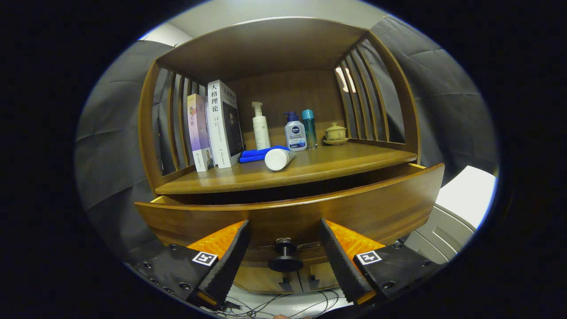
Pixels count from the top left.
The camera is separated from the surface at 379,116 by 0.31 m.
The surface at 245,144 is at a depth of 0.52 m.
From the camera's viewpoint, the farther of the surface at 356,223 and the surface at 379,133 is the surface at 379,133.
Measured point to point, the surface at 356,223 and the surface at 379,116 are 0.33 m apart.
The camera sees the surface at 250,88 at a depth of 0.48 m.
